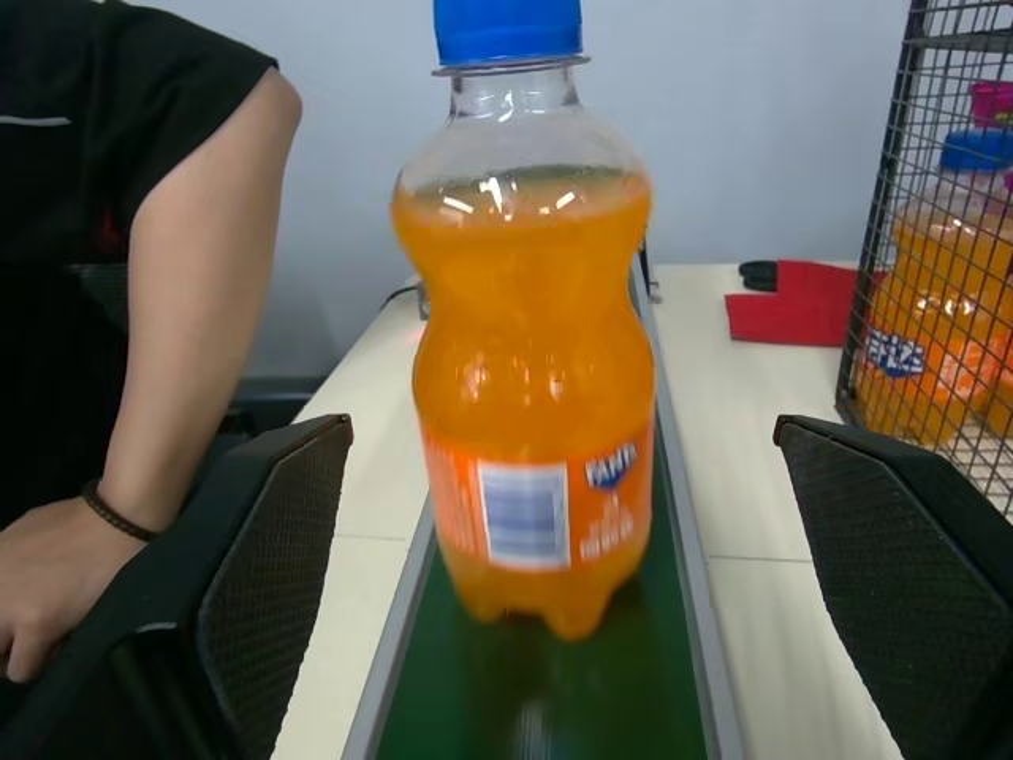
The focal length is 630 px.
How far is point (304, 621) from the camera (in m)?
0.08
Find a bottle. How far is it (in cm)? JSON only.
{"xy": [523, 206], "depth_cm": 13.2}
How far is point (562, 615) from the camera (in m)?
0.17
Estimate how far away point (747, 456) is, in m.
0.35
